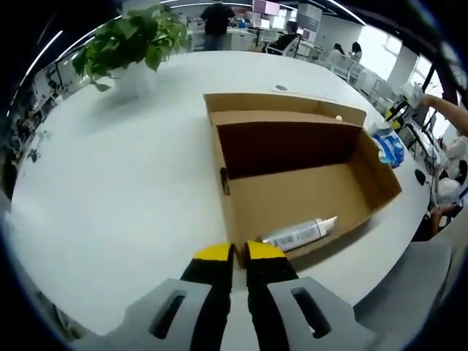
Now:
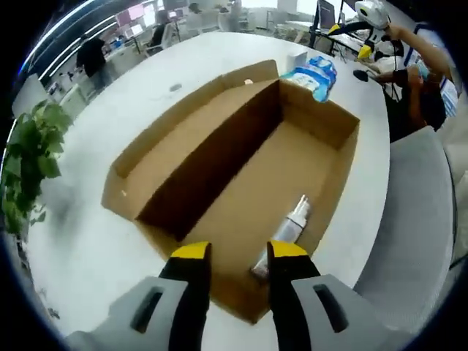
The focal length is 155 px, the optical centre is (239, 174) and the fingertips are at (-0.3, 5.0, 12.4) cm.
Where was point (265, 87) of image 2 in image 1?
[349, 124]
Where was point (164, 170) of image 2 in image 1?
[248, 119]
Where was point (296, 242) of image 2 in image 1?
[310, 245]
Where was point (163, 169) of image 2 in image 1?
[248, 118]
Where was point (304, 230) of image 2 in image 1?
[321, 240]
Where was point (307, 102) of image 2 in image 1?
[372, 154]
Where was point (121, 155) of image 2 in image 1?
[218, 95]
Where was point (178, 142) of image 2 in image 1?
[265, 115]
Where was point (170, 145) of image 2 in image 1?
[258, 113]
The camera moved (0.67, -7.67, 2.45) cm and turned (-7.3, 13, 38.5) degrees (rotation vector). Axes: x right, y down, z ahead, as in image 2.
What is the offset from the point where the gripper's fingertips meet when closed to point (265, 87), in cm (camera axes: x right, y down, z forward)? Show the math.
In image 1: (349, 124)
Lens distortion: too large to triangulate
Depth ~ 20.6 cm
Right of the camera ~ 3.8 cm
Down from the camera ~ -13.1 cm
Offset = (right, down, depth) - fingertips = (3.8, -13.1, 20.6) - (-0.3, 5.0, 12.4) = (4.1, -18.1, 8.2) cm
Between the fingers? no
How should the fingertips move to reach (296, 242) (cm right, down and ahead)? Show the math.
In image 1: (310, 245)
Lens distortion: too large to triangulate
Depth ~ 16.9 cm
Right of the camera ~ 7.0 cm
Down from the camera ~ 8.5 cm
Offset = (right, down, depth) - fingertips = (7.0, 8.5, 16.9) - (-0.3, 5.0, 12.4) = (7.3, 3.5, 4.5) cm
Between the fingers? no
